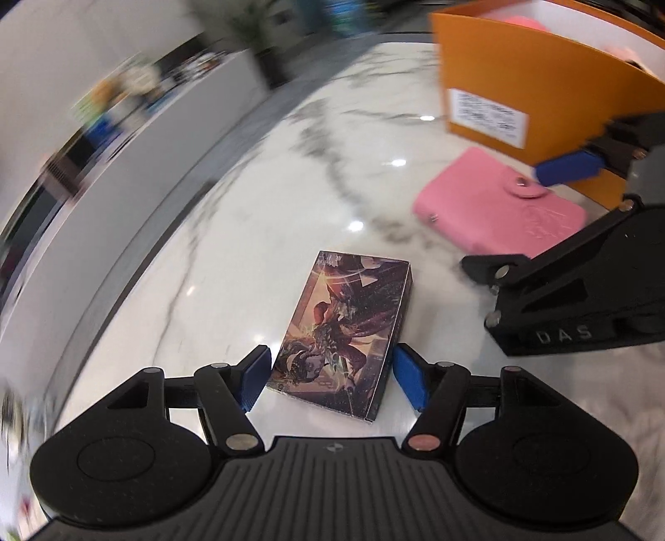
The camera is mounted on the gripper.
Distance of the wallet near (478, 208) from the lens in cm? Just the number. 17.0
Distance of the card box near (345, 329) from the lens in cm? Just the number. 14.8
Distance of the orange box near (540, 96) from the lens in cm? Just the number. 14.5
Distance of the marble table near (258, 233) from the lens in cm? Just the number. 24.7
